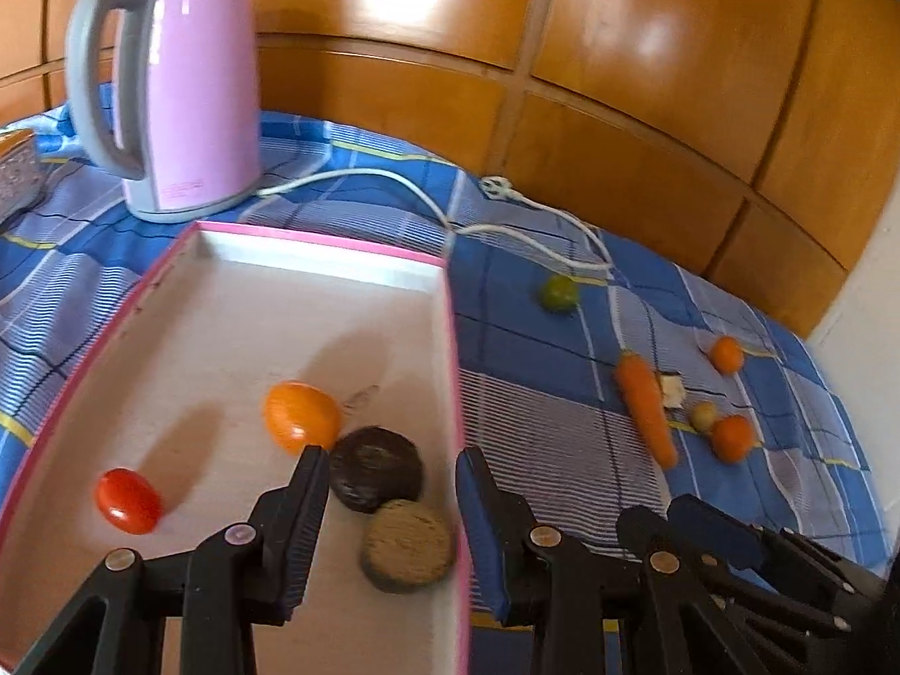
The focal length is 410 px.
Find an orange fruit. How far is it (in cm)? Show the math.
Position in the image: (301, 416)
Endpoints: (263, 418), (344, 418)
Span in the image = 344 - 263 = 81 px
Physical span ≈ 3.6 cm
Depth = focal length · physical span / span in the image = 410 · 3.6 / 81 = 18.2 cm
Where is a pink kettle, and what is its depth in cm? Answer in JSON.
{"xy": [194, 84], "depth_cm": 24.7}
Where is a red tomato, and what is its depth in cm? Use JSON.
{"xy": [128, 500], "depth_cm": 13.3}
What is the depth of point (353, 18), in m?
0.364
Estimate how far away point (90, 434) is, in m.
0.162
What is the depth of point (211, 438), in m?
0.184
